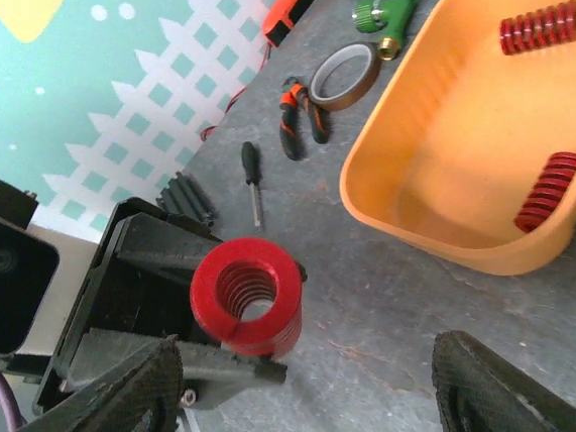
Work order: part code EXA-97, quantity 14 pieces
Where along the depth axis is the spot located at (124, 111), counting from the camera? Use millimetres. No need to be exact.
615
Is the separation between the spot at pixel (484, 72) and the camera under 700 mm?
Yes
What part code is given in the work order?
The part code in the work order is EXA-97.
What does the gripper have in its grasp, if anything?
The gripper is holding a red ring-shaped part with a threaded inside.
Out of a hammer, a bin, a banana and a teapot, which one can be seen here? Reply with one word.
Bin
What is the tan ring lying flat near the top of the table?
It looks like a roll of tape.
